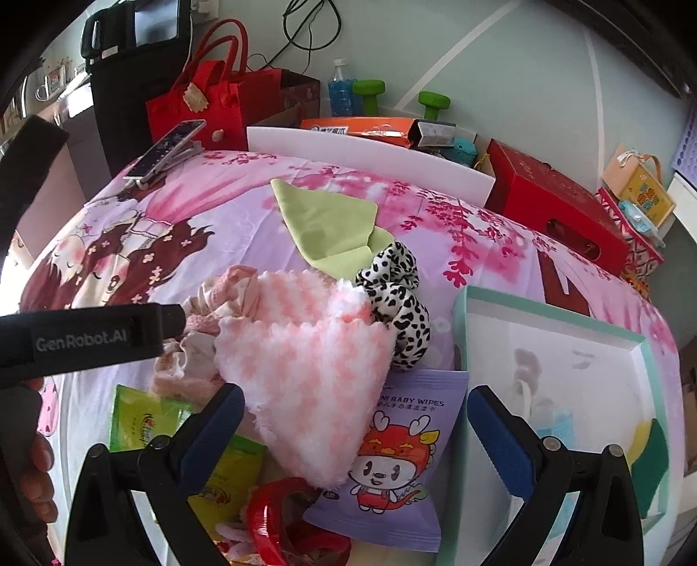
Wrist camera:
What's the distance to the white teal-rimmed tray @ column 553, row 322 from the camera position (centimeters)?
around 19.7 cm
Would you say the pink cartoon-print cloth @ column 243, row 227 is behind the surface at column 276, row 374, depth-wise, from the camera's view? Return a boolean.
true
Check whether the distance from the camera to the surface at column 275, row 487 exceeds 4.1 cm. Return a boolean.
true
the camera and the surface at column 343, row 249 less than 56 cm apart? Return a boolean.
true
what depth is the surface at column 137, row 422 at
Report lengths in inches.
around 4.2 in
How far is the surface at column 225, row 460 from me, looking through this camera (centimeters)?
around 10.3 cm
